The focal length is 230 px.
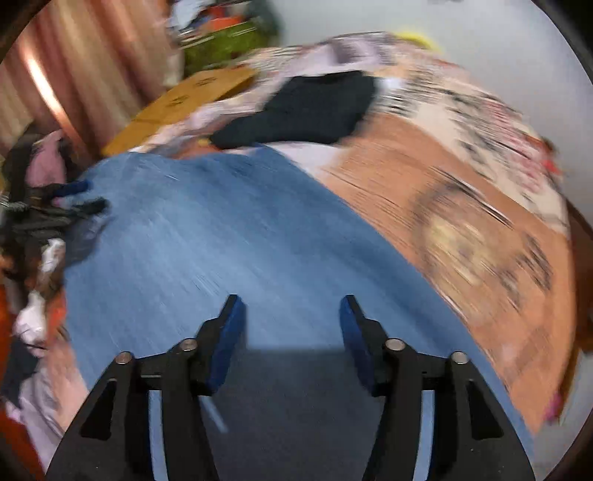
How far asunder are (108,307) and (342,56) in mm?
635

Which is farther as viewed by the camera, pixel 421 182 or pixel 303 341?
pixel 421 182

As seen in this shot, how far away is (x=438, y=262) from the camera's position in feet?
0.529

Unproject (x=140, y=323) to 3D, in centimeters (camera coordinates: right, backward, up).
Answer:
(-9.6, -11.8, -4.9)

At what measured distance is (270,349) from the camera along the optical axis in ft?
0.354

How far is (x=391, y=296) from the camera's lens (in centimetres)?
11.9

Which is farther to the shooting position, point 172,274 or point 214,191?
point 214,191

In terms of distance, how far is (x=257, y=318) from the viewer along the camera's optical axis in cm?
11.7

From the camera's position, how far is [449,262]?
16.3 cm

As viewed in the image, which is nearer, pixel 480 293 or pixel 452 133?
pixel 480 293

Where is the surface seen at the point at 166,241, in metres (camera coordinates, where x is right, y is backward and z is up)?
(-0.091, -0.152, 0.004)

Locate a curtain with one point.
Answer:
(74, 74)

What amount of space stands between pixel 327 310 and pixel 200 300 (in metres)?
0.072

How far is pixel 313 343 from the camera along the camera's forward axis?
0.109m

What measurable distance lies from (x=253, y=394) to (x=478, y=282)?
210mm

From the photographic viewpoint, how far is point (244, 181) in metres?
0.179

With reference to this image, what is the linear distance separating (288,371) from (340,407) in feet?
0.111

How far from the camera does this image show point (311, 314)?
11.7 centimetres
